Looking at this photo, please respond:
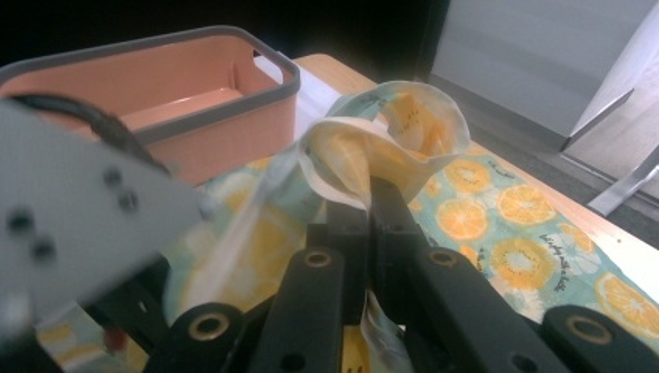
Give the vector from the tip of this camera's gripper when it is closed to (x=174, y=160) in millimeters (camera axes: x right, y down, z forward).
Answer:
(-150, -30, 197)

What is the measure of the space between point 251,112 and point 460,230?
0.23 m

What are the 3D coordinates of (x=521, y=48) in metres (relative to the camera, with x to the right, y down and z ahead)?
(0.836, -0.596, 1.458)

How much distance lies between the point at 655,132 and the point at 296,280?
7.422 feet

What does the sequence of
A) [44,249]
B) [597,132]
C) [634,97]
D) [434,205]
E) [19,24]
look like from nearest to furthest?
[44,249] < [434,205] < [19,24] < [597,132] < [634,97]

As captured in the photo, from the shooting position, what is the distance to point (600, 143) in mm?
1564

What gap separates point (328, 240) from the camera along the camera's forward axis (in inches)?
3.23

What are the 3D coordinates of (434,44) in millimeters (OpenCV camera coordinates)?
(546, -735, 1744)

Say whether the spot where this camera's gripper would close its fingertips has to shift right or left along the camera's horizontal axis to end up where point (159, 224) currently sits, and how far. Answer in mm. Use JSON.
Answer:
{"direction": "left", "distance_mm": 52}

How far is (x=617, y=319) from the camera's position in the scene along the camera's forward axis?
23.7cm

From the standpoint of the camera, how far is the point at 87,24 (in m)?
0.61

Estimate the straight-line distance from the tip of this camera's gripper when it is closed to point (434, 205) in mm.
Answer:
244

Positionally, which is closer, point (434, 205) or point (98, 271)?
point (98, 271)

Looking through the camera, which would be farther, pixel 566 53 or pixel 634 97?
pixel 634 97

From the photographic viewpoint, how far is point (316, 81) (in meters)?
0.53

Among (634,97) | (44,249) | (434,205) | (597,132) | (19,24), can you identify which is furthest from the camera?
(634,97)

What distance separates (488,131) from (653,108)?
1.02 meters

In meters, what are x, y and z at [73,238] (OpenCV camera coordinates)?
(-0.056, 0.011, 0.073)

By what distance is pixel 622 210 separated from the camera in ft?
4.08

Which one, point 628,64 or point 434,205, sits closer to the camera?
point 434,205

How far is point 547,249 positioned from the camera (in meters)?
0.28

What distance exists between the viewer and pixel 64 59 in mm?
375

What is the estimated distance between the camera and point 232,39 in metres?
0.45

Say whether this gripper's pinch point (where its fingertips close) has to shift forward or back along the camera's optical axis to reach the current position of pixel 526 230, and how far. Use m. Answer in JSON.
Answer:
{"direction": "forward", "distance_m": 0.188}

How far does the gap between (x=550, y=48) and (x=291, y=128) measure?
1.46 m

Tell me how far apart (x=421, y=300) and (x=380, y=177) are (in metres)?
0.06

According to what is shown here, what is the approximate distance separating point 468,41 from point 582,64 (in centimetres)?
49.1
